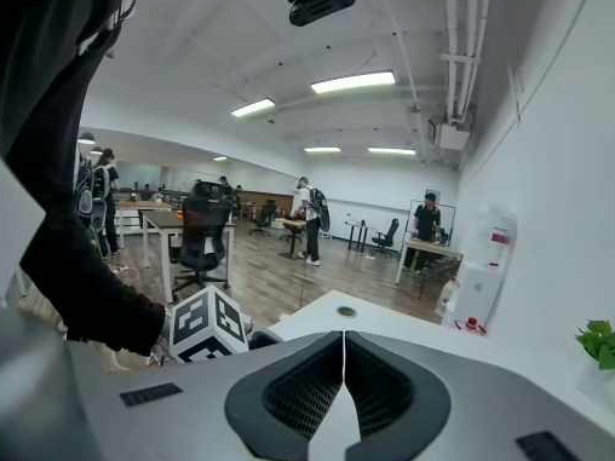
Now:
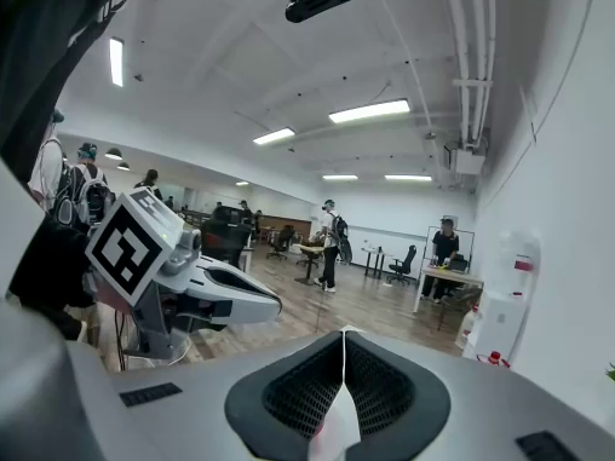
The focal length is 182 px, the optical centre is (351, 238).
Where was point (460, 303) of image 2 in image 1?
[440, 273]
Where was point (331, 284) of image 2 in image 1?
[315, 258]
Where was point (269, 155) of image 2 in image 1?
[248, 128]
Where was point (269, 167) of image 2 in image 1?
[248, 140]
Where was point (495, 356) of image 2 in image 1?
[472, 322]
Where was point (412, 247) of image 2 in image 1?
[394, 220]
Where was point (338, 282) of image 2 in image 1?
[322, 255]
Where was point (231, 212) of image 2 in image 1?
[211, 187]
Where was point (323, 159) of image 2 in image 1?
[305, 130]
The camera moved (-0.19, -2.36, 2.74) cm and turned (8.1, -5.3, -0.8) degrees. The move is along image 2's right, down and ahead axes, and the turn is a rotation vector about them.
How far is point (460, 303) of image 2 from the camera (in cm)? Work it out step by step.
Same point in image 1: (440, 273)
Lens distortion: too large to triangulate
Depth by eye ≈ 221.3 cm
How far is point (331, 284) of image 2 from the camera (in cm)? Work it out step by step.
Same point in image 1: (315, 258)
Lens distortion: small
With the camera's turn undone = (315, 258) rotated by (-8.1, 5.3, 0.8) degrees = (331, 284)
Parallax in x = 331 - 331 = 0 px, too small to triangulate
Depth by eye ≈ 330.5 cm
